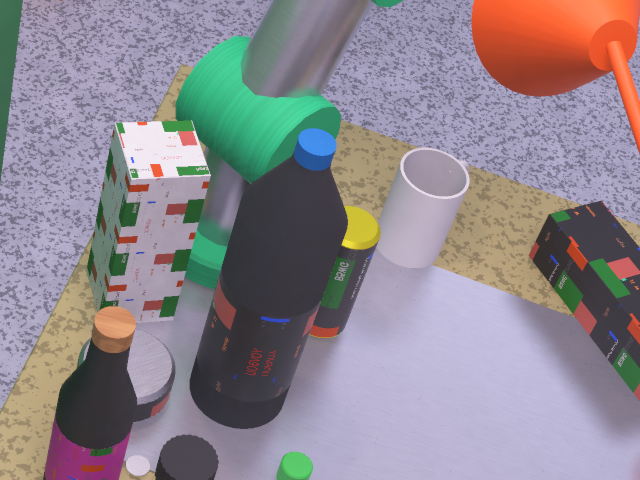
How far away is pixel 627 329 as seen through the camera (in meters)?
1.471

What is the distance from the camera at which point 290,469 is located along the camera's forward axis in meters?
1.298

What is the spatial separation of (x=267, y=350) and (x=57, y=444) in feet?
0.641

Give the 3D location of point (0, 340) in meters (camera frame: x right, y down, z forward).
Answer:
(-0.500, 0.157, 2.376)

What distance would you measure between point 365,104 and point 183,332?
5.350 feet

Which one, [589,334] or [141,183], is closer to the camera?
[141,183]

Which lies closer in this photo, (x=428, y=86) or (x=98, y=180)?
(x=98, y=180)

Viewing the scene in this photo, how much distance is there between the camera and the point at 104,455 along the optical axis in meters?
1.164

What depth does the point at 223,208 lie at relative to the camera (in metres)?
1.407

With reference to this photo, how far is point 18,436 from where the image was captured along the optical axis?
1.284 m

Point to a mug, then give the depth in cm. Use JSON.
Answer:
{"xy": [419, 212], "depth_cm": 147.4}

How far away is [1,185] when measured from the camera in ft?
8.535

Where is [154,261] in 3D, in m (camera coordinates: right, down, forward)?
(-0.146, 0.019, 1.336)

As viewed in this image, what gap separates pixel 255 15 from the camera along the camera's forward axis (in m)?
3.089

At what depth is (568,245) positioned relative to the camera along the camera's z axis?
1.521 meters

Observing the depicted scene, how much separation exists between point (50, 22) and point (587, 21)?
1.955 m

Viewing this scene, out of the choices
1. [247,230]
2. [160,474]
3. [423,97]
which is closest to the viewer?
[247,230]

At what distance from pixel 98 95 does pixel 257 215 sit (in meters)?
1.691
